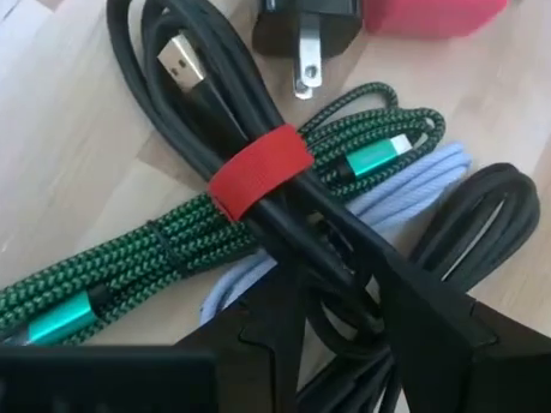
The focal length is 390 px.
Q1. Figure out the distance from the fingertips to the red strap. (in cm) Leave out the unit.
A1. 3.8

